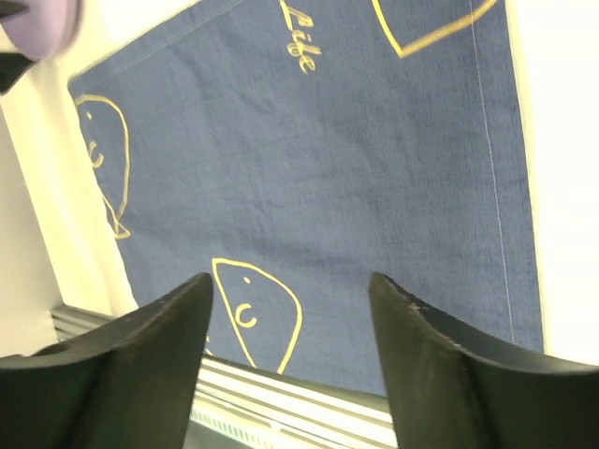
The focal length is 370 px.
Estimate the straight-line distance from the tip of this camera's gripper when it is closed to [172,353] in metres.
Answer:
0.061

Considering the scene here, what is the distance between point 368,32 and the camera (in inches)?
11.07

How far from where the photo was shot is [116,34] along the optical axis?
43.6cm

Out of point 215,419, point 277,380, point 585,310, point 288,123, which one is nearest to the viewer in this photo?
point 585,310

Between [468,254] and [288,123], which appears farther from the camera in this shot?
[288,123]

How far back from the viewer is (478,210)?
274 millimetres

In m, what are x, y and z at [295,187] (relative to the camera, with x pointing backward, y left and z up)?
(-0.358, 0.004, 0.039)

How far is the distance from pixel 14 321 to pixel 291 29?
807mm

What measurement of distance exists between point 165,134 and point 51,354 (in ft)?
1.344

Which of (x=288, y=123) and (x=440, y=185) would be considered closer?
(x=440, y=185)

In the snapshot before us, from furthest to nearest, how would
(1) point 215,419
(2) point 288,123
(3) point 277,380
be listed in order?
1. (1) point 215,419
2. (3) point 277,380
3. (2) point 288,123

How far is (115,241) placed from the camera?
570 mm

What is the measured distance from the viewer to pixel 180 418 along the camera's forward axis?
4.12 inches

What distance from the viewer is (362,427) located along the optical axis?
0.400m

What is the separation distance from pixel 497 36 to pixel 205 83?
271 millimetres

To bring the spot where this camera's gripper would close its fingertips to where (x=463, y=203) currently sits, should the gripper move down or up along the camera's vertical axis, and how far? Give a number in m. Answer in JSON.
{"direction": "up", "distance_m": 0.039}

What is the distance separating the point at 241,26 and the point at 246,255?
23.4cm

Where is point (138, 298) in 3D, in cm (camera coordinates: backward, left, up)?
(-57.7, 25.4, -11.3)

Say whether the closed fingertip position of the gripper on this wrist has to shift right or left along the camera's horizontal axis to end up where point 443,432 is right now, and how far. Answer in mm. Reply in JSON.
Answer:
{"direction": "right", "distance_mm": 34}

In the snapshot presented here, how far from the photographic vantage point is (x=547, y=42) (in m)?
0.228

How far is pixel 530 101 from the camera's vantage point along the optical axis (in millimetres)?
240

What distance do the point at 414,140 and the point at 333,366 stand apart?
25.2cm

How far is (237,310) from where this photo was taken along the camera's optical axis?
1.500 feet

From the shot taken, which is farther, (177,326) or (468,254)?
(468,254)

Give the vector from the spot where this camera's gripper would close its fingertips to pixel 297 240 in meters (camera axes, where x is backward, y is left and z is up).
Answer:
(-0.226, -0.001, 0.007)

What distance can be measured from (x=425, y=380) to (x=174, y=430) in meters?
0.069

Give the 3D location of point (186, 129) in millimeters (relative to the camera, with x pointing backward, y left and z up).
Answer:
(-416, 128, 112)
